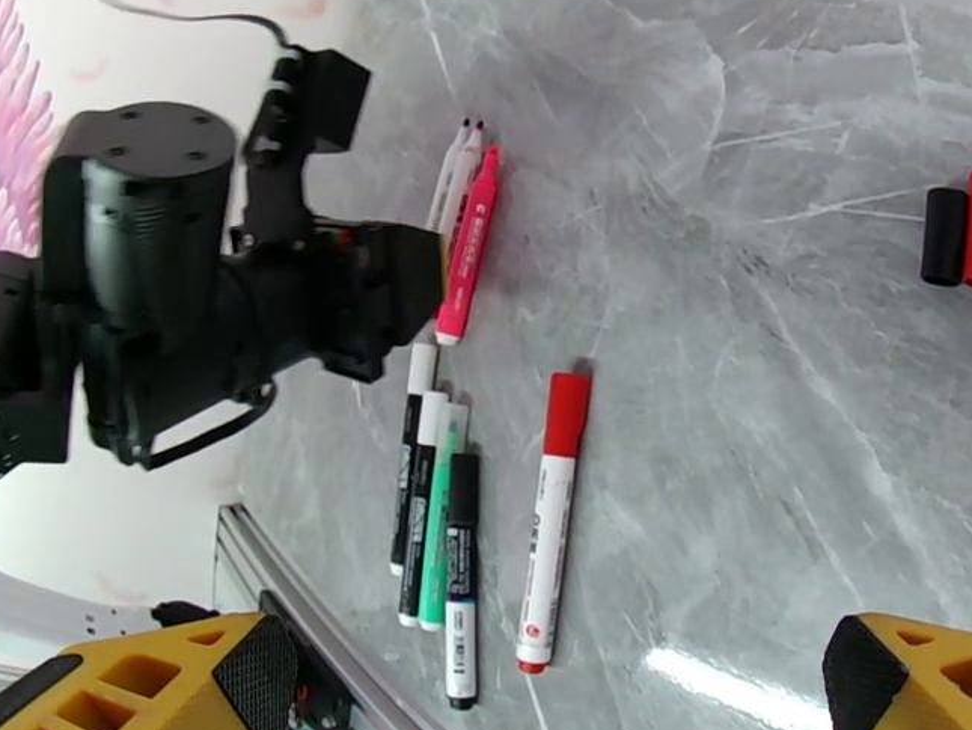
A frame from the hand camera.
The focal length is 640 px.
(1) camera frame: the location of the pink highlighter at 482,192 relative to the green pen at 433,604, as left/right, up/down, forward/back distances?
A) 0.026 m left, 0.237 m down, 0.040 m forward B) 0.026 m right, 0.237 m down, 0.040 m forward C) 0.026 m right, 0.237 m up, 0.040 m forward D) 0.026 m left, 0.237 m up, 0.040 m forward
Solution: C
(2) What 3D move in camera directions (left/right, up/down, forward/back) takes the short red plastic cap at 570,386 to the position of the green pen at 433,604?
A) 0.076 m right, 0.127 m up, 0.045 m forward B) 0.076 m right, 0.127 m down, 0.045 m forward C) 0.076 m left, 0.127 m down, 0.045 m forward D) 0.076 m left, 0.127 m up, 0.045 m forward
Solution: C
